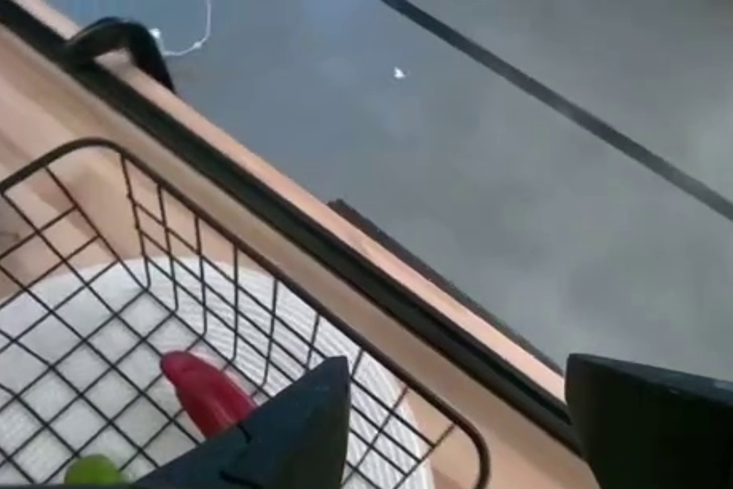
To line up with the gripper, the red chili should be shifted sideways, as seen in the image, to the right.
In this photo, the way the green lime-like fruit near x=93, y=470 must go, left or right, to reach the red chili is right.
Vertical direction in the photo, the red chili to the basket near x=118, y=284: up.
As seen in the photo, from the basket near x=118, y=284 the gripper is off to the right.
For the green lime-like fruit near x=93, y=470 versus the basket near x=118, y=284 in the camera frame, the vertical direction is down.
